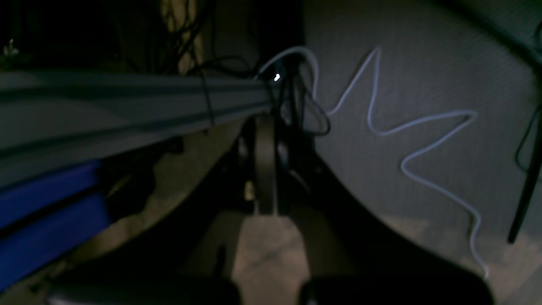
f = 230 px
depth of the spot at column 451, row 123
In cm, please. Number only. 27.8
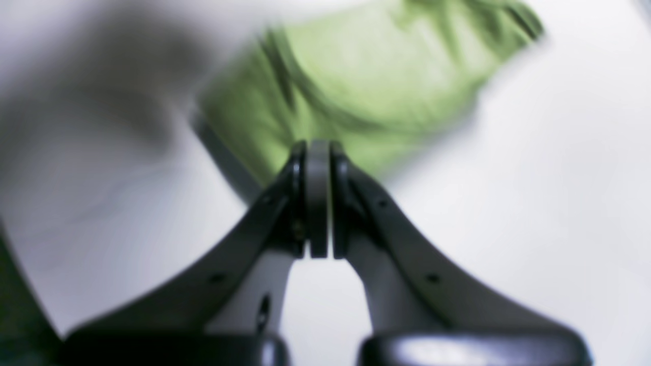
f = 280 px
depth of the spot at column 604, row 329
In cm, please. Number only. 20.5
